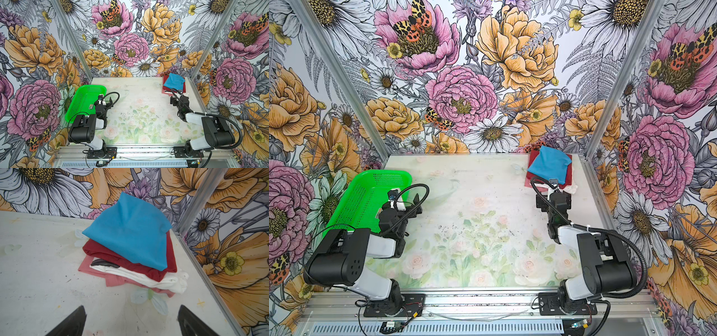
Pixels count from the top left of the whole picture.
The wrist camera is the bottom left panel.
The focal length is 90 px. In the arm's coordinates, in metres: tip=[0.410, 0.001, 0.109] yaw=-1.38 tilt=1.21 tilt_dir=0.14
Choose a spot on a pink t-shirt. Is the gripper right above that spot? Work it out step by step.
Pink t-shirt: at (114, 282)
Going straight down, the gripper lands at: (122, 327)
Error right in the picture ≈ -0.022 m
Error up in the picture ≈ 0.080 m
Picture right, in the arm's axes = (cos(yaw), sin(yaw)) = (cos(-1.38), sin(-1.38)) = (0.190, -0.982)
Picture up, in the arm's axes = (-sin(yaw), cos(yaw)) = (0.982, 0.190)
Move = error right × picture right + error up × picture up = -0.022 × (0.190, -0.982) + 0.080 × (0.982, 0.190) = (0.074, 0.037) m
Target = tip + move = (0.410, 0.001) + (0.074, 0.037) = (0.484, 0.038) m
Distance to move = √(0.074² + 0.037²) = 0.083 m
Lined up (within 0.02 m)? 0.083 ≥ 0.02, so no
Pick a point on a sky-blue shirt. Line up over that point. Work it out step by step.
Sky-blue shirt: at (131, 230)
Going straight down, the gripper lands at: (122, 327)
Error right in the picture ≈ 0.004 m
Error up in the picture ≈ 0.161 m
Picture right, in the arm's axes = (cos(yaw), sin(yaw)) = (cos(-1.38), sin(-1.38)) = (0.190, -0.982)
Picture up, in the arm's axes = (-sin(yaw), cos(yaw)) = (0.982, 0.190)
Move = error right × picture right + error up × picture up = 0.004 × (0.190, -0.982) + 0.161 × (0.982, 0.190) = (0.159, 0.027) m
Target = tip + move = (0.410, 0.001) + (0.159, 0.027) = (0.569, 0.028) m
Distance to move = √(0.159² + 0.027²) = 0.161 m
Lined up before moving (within 0.02 m)? 0.161 ≥ 0.02, so no
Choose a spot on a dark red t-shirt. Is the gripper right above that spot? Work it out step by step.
Dark red t-shirt: at (102, 252)
Going straight down, the gripper lands at: (122, 327)
Error right in the picture ≈ -0.058 m
Error up in the picture ≈ 0.127 m
Picture right, in the arm's axes = (cos(yaw), sin(yaw)) = (cos(-1.38), sin(-1.38)) = (0.190, -0.982)
Picture up, in the arm's axes = (-sin(yaw), cos(yaw)) = (0.982, 0.190)
Move = error right × picture right + error up × picture up = -0.058 × (0.190, -0.982) + 0.127 × (0.982, 0.190) = (0.114, 0.081) m
Target = tip + move = (0.410, 0.001) + (0.114, 0.081) = (0.524, 0.082) m
Distance to move = √(0.114² + 0.081²) = 0.140 m
Lined up (within 0.02 m)? 0.140 ≥ 0.02, so no
